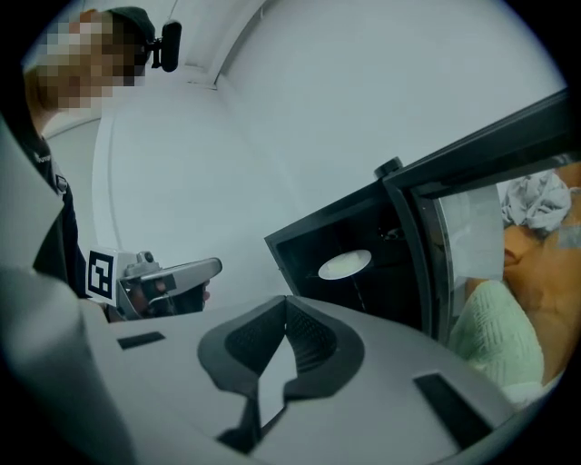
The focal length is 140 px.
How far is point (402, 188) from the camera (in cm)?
11.9
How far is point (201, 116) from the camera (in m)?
0.787
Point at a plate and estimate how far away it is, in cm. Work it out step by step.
Pixel: (344, 263)
Edges: (317, 274), (372, 256)
Apparent size = sqrt((372 - 317)^2 + (274 - 256)^2) = 58 px
True size: about 15.6 cm
Depth = focal length * true size / apparent size = 140 * 15.6 / 58 = 37.7 cm
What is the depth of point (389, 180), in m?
0.127
